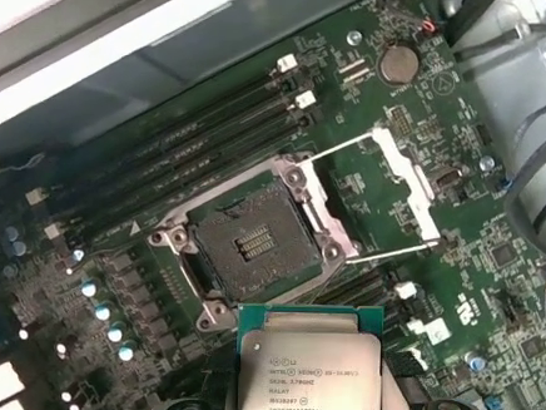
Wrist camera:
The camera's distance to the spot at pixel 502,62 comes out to 0.283 meters.
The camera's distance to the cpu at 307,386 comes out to 0.148 meters.
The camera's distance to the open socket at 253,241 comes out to 0.279 meters.
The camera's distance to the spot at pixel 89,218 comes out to 0.278 meters.
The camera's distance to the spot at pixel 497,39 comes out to 0.279 meters.
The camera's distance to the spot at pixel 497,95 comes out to 0.285 meters.
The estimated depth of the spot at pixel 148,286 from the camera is 0.281 meters.
